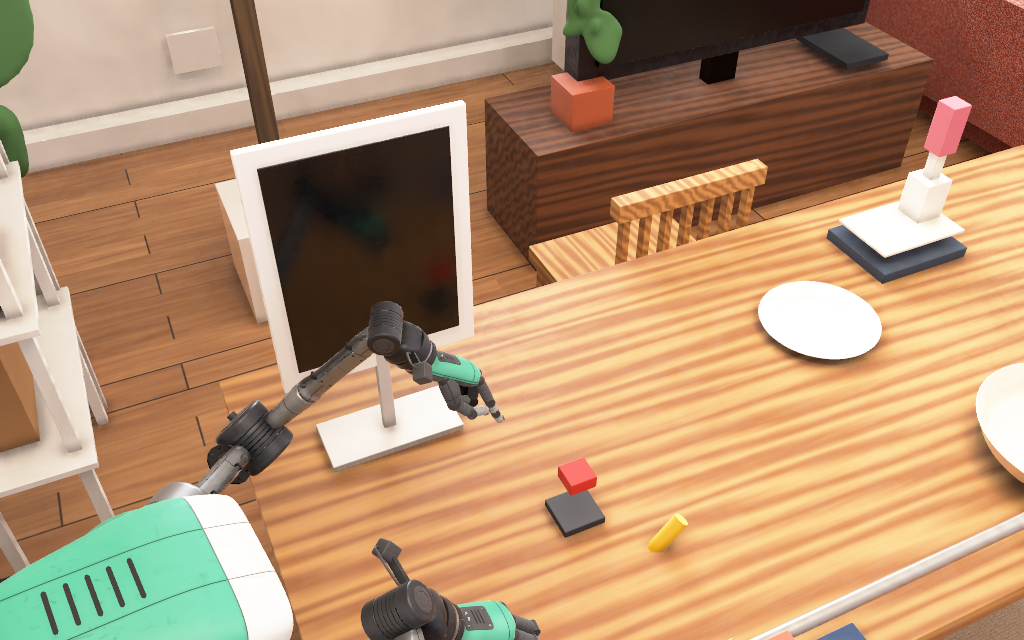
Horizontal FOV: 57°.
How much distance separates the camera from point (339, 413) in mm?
1860

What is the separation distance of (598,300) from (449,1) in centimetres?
274.0

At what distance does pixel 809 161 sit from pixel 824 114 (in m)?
0.201

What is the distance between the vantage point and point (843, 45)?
142.71 inches

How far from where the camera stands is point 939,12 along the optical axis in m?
3.855

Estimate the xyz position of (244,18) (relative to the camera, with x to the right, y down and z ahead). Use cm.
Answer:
(-76.9, -86.7, 271.0)

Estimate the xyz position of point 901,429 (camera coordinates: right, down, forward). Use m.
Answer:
(0.755, 0.212, 1.826)

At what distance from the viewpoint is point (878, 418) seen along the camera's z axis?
1848mm

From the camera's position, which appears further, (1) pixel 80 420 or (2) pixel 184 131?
(2) pixel 184 131

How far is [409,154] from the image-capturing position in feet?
4.779

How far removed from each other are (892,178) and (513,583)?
297.3cm

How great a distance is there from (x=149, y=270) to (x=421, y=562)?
2239mm

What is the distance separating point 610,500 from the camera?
5.565ft

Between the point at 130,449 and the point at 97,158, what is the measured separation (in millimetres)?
1755

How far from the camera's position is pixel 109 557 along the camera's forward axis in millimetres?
986

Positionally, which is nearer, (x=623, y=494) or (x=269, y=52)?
(x=623, y=494)

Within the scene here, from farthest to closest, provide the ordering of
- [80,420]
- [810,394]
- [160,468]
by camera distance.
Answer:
1. [160,468]
2. [80,420]
3. [810,394]

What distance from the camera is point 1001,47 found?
363.5cm

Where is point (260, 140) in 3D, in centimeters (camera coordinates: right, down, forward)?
(-79.0, -56.4, 296.0)

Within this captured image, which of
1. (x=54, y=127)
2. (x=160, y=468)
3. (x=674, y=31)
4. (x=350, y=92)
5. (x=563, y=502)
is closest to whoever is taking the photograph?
(x=563, y=502)

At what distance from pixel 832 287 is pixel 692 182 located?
1.356 feet

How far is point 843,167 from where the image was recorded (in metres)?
3.792

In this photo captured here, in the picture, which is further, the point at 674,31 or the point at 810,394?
the point at 674,31
